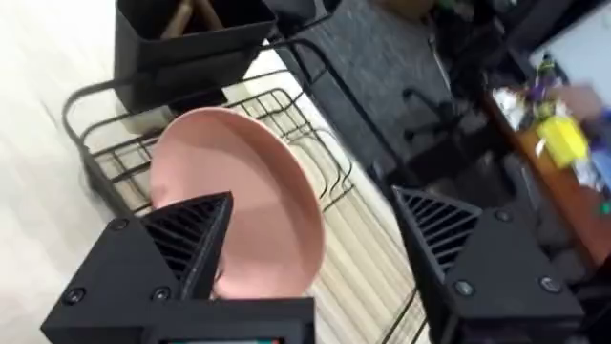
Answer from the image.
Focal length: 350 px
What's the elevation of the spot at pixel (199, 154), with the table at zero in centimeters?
10.9
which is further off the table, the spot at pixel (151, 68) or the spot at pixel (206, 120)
spot at pixel (206, 120)
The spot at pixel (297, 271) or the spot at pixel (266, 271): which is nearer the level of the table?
spot at pixel (266, 271)
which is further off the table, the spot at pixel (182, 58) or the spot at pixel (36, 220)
spot at pixel (182, 58)
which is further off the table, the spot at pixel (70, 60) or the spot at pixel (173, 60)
spot at pixel (173, 60)
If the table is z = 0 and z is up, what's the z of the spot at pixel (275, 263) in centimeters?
9.9
